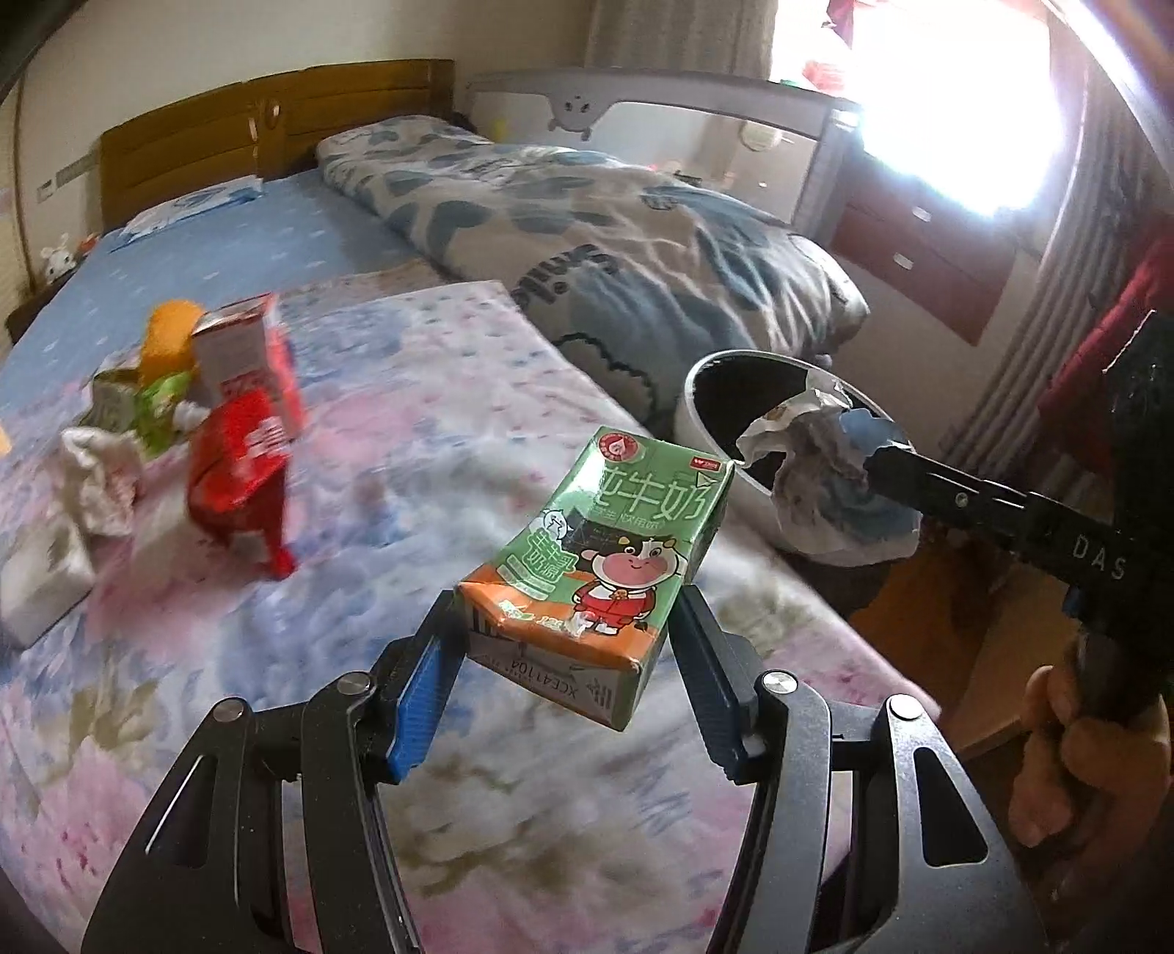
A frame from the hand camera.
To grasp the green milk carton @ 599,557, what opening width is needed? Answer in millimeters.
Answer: Maybe 42 millimeters.
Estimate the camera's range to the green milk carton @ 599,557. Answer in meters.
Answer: About 0.109 meters from the camera.
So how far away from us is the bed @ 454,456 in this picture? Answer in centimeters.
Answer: It's 24.0 centimeters away.
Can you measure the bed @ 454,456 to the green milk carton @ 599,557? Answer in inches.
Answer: Close to 6.0 inches.
